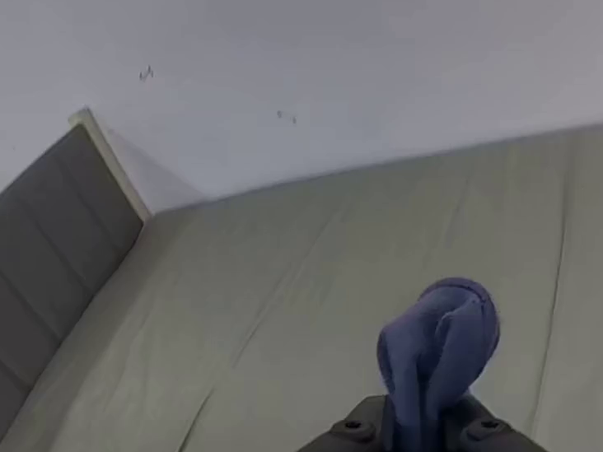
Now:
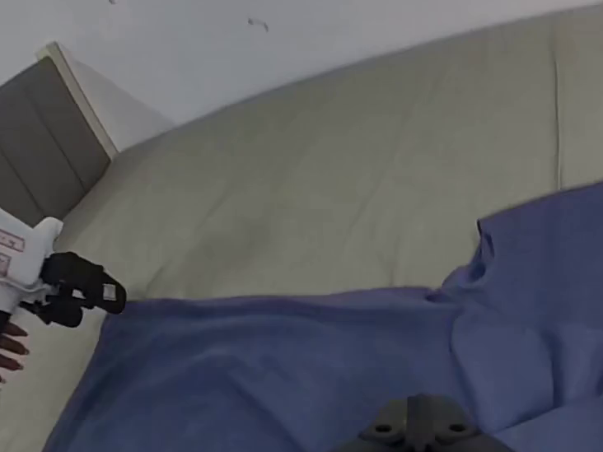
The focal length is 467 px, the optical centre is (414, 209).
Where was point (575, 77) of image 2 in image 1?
[579, 245]
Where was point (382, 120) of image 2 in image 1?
[399, 264]
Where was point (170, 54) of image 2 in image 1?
[199, 133]
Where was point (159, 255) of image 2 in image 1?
[201, 379]
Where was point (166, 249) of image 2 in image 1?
[207, 374]
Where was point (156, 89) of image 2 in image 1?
[186, 161]
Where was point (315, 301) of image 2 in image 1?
out of view
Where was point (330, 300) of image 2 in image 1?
out of view
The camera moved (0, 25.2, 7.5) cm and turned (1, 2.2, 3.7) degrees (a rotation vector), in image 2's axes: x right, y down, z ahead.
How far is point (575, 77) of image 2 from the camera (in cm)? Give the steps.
Match in image 1: (579, 245)
Lens distortion: too large to triangulate
Depth by eye ≈ 65.9 cm
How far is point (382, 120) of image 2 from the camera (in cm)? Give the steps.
Match in image 1: (399, 264)
Lens distortion: small
With the camera's turn undone = (399, 264) rotated by (-1, -2.2, -3.7) degrees = (385, 274)
Shift in y = 274 - 120 = 154 px
Pixels from centre = 274 - 209 = 65 px
Depth = (focal length · move down - pixels from centre · move ahead) / shift = (467 · 25.2 - 65 · 7.5) / 154 = (11768.4 - 487.5) / 154 = 11280.9 / 154 = 73.3 cm
